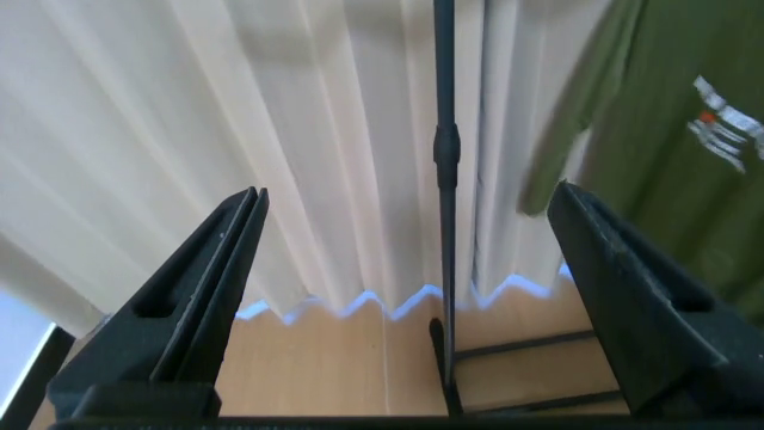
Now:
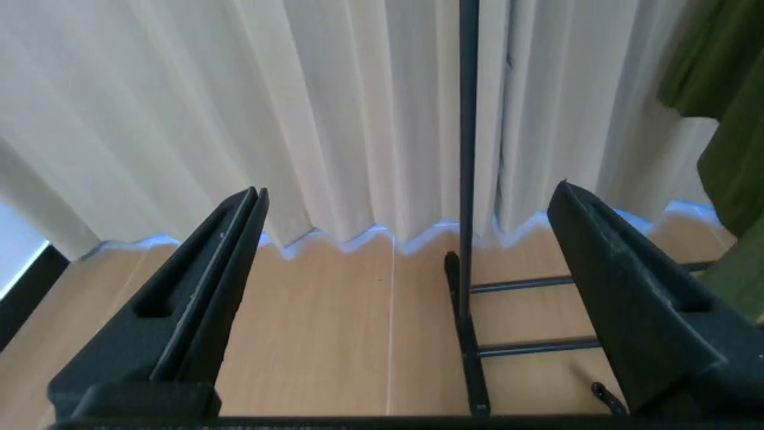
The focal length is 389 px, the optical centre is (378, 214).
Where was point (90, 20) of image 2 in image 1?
[106, 160]
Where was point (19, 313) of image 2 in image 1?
[33, 394]
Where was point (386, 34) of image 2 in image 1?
[374, 168]
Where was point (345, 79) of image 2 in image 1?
[338, 191]
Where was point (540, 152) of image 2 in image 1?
[509, 237]
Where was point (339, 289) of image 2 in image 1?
[337, 357]
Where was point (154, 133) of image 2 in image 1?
[162, 236]
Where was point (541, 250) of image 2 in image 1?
[513, 312]
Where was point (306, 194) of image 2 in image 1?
[302, 272]
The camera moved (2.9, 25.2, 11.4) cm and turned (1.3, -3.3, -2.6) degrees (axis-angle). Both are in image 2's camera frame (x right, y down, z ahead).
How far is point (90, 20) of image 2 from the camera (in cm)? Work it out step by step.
In image 1: (106, 160)
Lens distortion: small
Corrected for the turn = (106, 160) rotated by (-1.3, 3.3, 2.6) degrees = (141, 160)
Parallax in y = 160 − 20 = 140 px
Pixels from centre = 160 − 214 = -54 px
Depth = (focal length × move down − pixels from centre × move ahead) / parallax = (389 × 25.2 − (-54) × 11.4) / 140 = (9802.8 − (-615.6)) / 140 = 10418.4 / 140 = 74.4 cm
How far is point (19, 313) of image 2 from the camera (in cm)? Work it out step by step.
In image 1: (33, 394)
Lens distortion: small
Corrected for the turn = (33, 394) rotated by (-1.3, 3.3, 2.6) degrees = (60, 381)
Parallax in y = 381 − 313 = 68 px
Pixels from centre = 381 − 214 = 167 px
Depth = (focal length × move down − pixels from centre × move ahead) / parallax = (389 × 25.2 − 167 × 11.4) / 68 = (9802.8 − 1903.8) / 68 = 7899 / 68 = 116.2 cm
